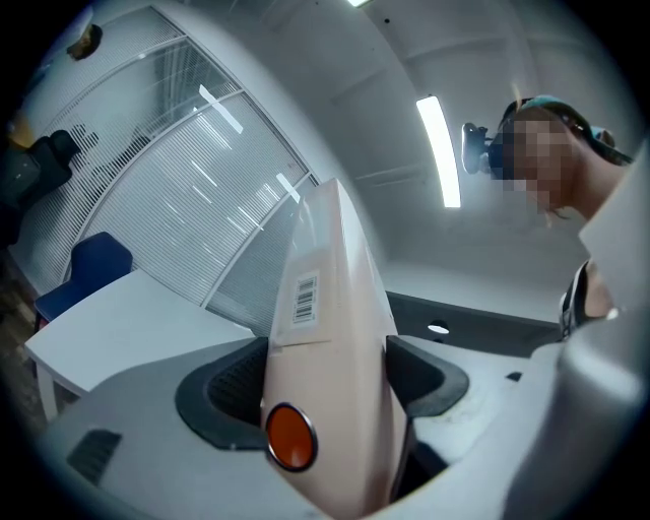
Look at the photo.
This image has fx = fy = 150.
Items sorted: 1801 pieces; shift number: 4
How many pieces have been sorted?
1801 pieces have been sorted.
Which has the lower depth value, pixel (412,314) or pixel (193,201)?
pixel (193,201)
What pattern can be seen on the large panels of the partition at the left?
The panels are covered in fine, closely spaced lines.
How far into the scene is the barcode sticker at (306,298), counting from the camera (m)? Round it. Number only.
0.1
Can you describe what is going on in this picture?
A gripper with dark pads holds a pale, box-like object in a white room, while a person wearing a headset leans in from the right.
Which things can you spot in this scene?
Gripper, pale box-like object, white table, blue chair, person, ceiling light
